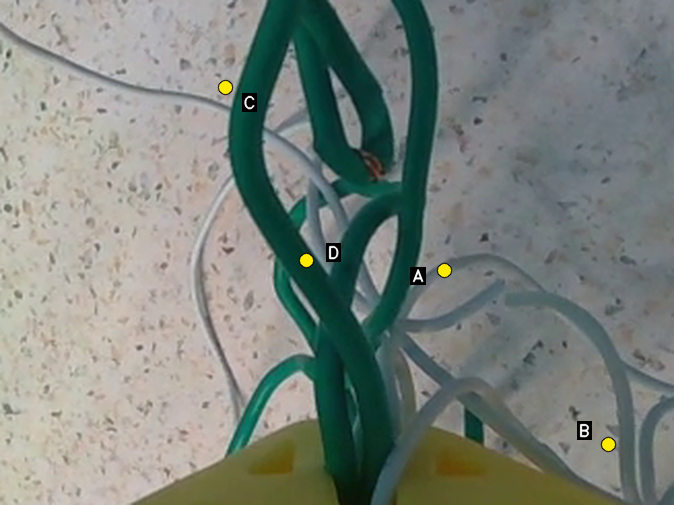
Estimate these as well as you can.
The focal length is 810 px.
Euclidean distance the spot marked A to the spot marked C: 66 millimeters
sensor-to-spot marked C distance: 182 millimeters
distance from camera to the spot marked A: 160 millimeters
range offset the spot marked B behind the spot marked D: 72 millimeters
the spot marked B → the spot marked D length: 95 millimeters
